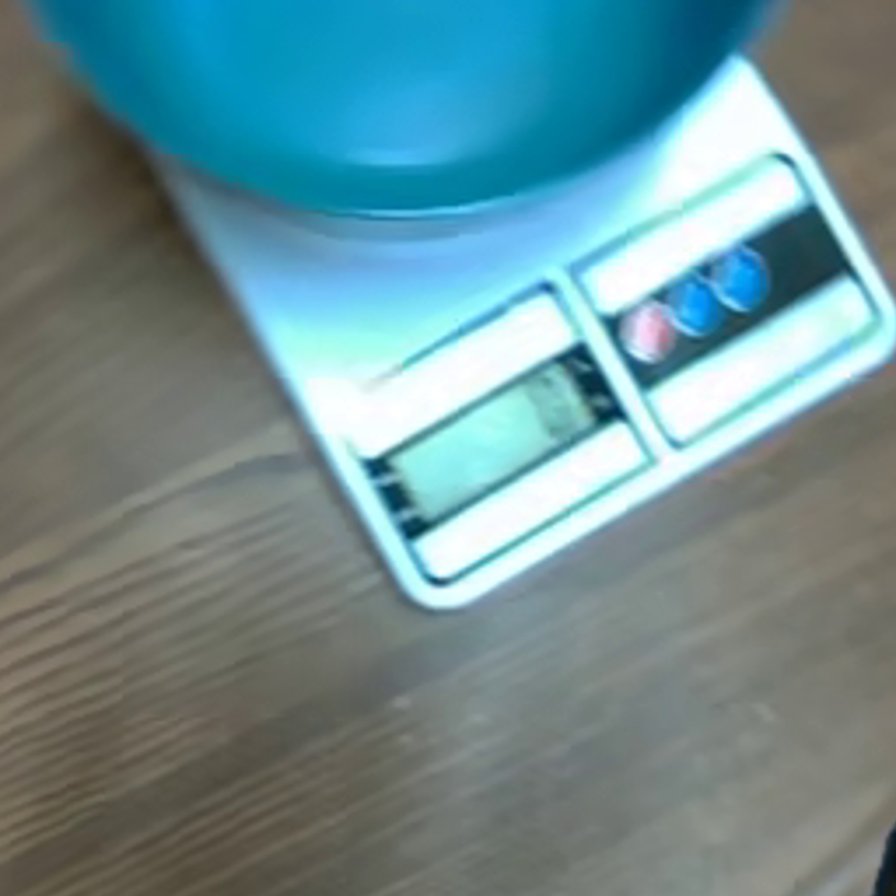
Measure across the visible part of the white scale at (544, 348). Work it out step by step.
Physical span ≈ 15.2 cm
Edges: (291, 398), (783, 116)
Span in the image = √((783 - 291)² + (398 - 116)²) = 567 px
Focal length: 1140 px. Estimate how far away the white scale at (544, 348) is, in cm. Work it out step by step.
Distance from the camera = focal length · physical span / span in the image = 1140 · 15.2 / 567 = 30.6 cm
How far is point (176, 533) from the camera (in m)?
0.31
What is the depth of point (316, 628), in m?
0.31
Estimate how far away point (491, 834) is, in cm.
30.0
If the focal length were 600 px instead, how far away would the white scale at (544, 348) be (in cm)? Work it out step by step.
Distance from the camera = focal length · physical span / span in the image = 600 · 15.2 / 567 = 16.1 cm
